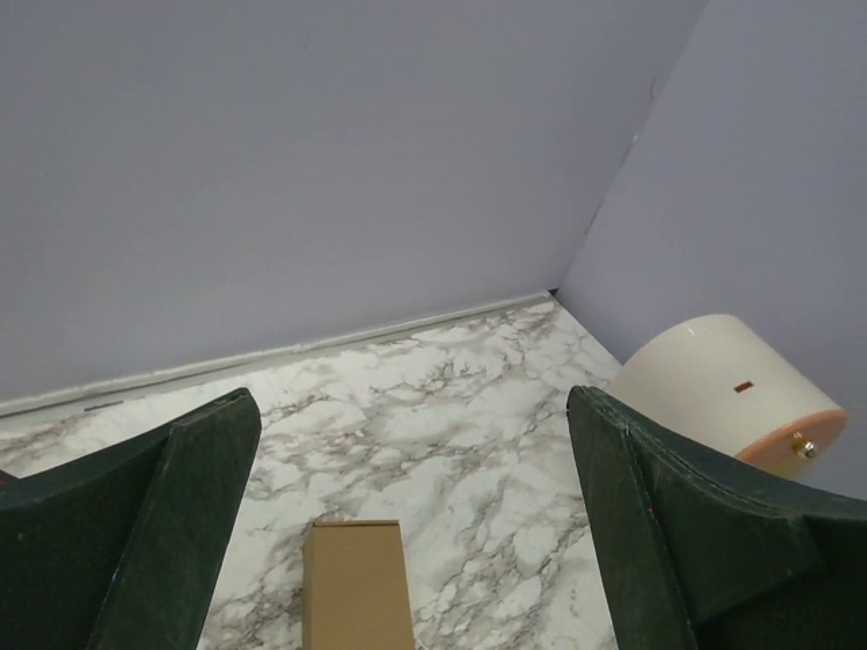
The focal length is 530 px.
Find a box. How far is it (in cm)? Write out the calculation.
Pixel: (356, 595)
Opposite edges: (304, 585), (405, 585)
Span in pixels = 405 - 304 = 101 px
Actual span ≈ 9.7 cm
Distance from the camera = focal length × actual span / span in pixels = 530 × 9.7 / 101 = 50.9 cm
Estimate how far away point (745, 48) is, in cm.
74.1
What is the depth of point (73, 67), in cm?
43.0
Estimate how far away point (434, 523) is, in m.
0.628
